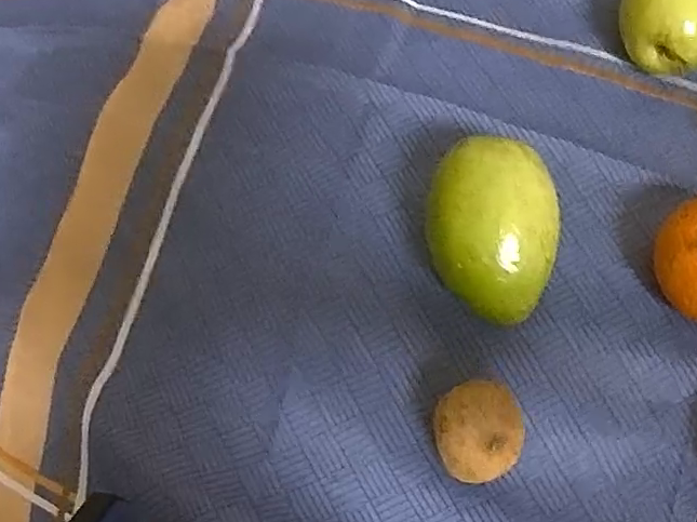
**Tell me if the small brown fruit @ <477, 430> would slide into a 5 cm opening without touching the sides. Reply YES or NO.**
YES

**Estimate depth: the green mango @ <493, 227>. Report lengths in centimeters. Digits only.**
16.6

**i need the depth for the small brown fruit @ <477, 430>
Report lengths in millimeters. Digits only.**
166

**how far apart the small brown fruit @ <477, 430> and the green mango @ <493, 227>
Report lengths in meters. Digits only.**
0.052

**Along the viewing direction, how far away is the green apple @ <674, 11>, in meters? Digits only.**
0.185

